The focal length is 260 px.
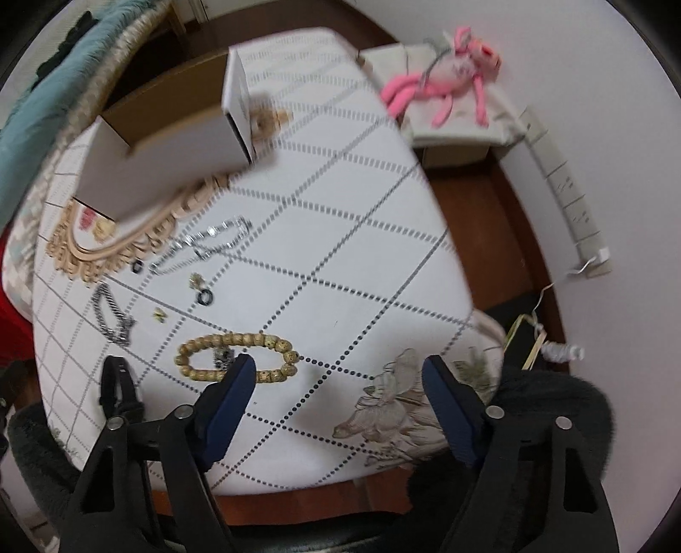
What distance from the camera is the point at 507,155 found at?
0.557 meters

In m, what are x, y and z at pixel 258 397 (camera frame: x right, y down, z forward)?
(-0.059, 0.080, 0.177)

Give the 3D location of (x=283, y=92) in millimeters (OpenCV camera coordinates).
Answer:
(-61, -218, 226)

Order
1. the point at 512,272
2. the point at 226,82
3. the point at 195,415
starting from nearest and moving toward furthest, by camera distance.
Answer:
the point at 195,415, the point at 226,82, the point at 512,272

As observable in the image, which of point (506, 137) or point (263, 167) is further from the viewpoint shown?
point (506, 137)

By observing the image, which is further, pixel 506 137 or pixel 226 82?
pixel 506 137

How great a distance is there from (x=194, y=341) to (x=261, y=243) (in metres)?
0.094

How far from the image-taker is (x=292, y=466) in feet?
0.549

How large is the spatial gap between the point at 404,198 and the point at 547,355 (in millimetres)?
678

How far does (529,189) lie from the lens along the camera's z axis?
0.533 meters

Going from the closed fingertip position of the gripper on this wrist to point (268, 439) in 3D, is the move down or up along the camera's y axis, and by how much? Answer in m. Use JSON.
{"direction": "down", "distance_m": 0.078}

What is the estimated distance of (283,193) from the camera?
203mm

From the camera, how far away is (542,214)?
0.516m

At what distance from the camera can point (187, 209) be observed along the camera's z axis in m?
0.202

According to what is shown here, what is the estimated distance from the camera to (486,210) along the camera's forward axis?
26.20 inches

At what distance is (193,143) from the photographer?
0.523 feet

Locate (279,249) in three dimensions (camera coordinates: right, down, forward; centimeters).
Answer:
(-4.5, -3.1, 19.5)

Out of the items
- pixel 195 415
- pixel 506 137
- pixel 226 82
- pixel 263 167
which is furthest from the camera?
pixel 506 137

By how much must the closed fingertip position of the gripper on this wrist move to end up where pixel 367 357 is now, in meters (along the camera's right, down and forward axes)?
(0.020, 0.012, 0.053)

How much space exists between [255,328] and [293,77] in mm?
282

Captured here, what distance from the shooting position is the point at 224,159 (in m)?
0.192

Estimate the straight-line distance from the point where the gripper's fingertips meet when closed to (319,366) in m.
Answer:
0.057

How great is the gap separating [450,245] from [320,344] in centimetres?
12.8

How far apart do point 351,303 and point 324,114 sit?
0.188m

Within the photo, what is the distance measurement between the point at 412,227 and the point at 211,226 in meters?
0.165

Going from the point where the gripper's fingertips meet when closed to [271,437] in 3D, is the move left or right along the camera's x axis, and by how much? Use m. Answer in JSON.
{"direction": "left", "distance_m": 0.052}

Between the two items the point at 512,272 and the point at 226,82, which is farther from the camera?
the point at 512,272
